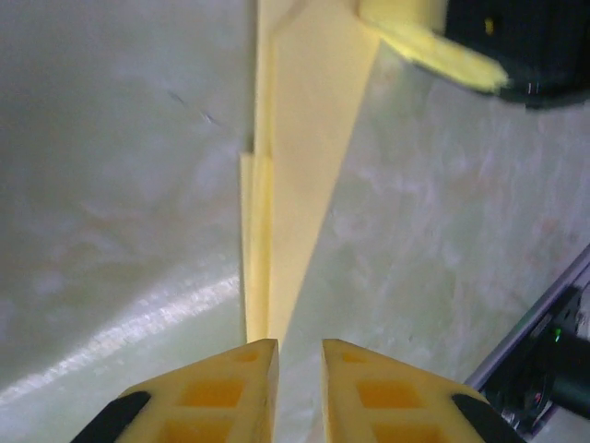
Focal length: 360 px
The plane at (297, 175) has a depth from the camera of 0.142 meters.
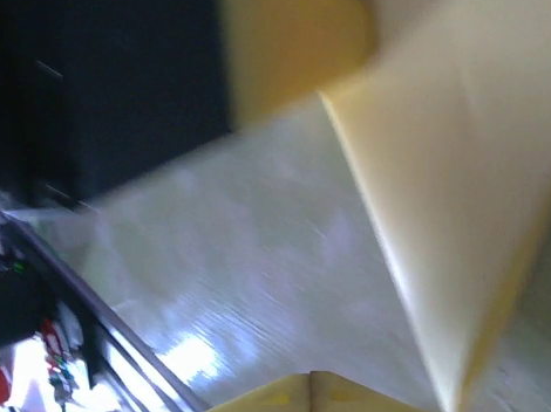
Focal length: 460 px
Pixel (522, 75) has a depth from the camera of 0.084 meters.
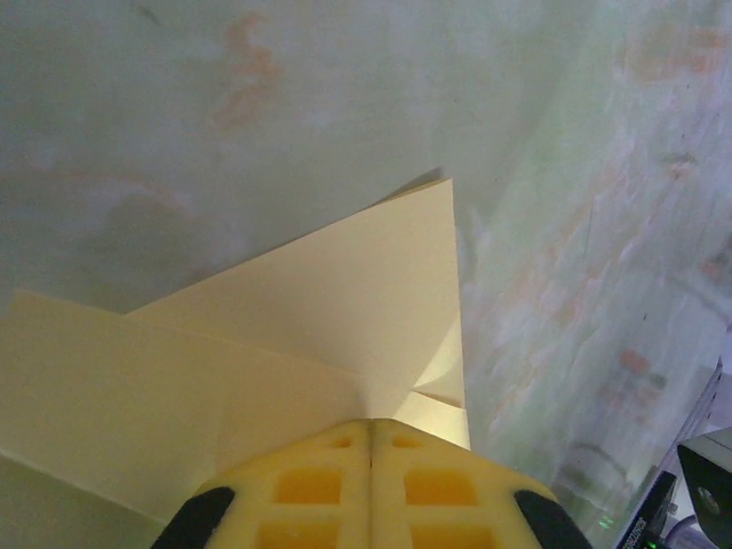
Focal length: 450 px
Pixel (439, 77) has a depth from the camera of 0.085 meters.
